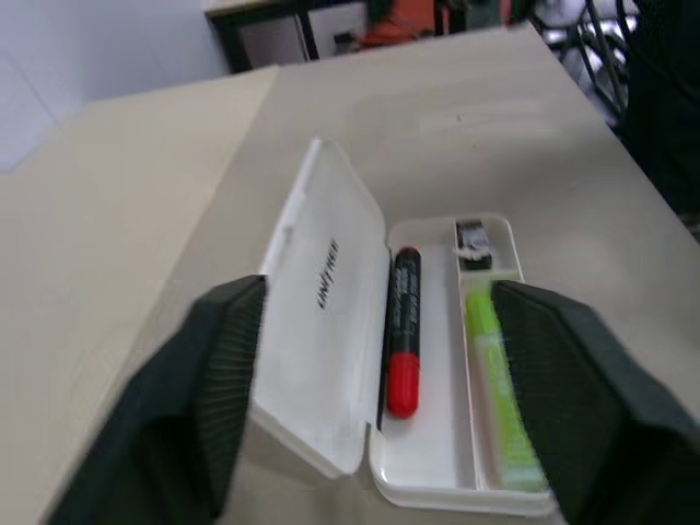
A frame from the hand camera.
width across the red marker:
1.9 cm.
